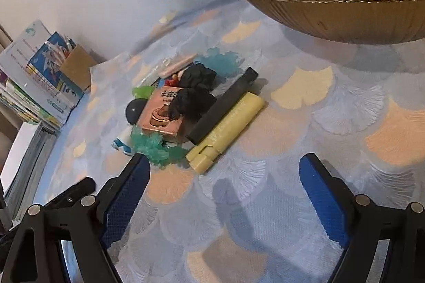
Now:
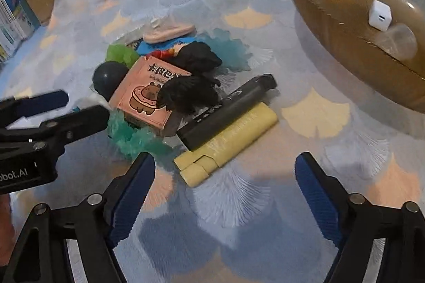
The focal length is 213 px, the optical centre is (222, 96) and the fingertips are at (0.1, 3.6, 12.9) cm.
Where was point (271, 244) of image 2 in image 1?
[270, 213]
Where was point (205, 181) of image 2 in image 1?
[212, 168]
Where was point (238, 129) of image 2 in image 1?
[230, 118]
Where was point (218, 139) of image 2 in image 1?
[215, 130]
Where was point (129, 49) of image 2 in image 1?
[150, 87]
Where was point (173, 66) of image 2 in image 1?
[179, 88]
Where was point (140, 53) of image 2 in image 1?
[157, 87]
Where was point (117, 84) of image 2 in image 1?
[140, 112]
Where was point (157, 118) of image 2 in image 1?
[171, 128]
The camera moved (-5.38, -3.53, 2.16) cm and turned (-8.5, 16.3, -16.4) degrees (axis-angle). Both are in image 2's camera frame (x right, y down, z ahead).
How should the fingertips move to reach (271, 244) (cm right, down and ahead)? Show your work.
Same point in image 1: (270, 213)
Lens distortion: too large to triangulate
Depth ≈ 10.6 cm
Right of the camera ≈ 3.0 cm
Down from the camera ≈ 9.1 cm
Offset = (right, down, depth) − fingertips = (3.0, 9.1, 10.6) − (0.1, 3.6, 12.9) = (2.9, 5.5, -2.3) cm
Would closing now pinch that exact spot? no
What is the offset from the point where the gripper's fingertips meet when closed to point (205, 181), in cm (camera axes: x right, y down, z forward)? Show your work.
Same point in image 1: (212, 168)
Lens distortion: small
Corrected for the turn = (212, 168) rotated by (8.5, -16.3, 16.4) degrees = (134, 123)
Disparity in x = 134 − 205 = -71 px
Pixels from centre = 134 − 222 = -88 px
Depth = (focal length × move right − pixels from centre × move ahead) ÷ disparity = (213 × (-5.38) − (-88) × 2.16) ÷ (-71) = (-1145.94 − (-190.08)) ÷ (-71) = -955.86 ÷ (-71) = 13.5 cm
Right of the camera ≈ -1.1 cm
Down from the camera ≈ 5.7 cm
Offset = (right, down, depth) − fingertips = (-1.1, 5.7, 13.5) − (0.1, 3.6, 12.9) = (-1.2, 2.1, 0.6) cm
Would closing now pinch that exact spot? no
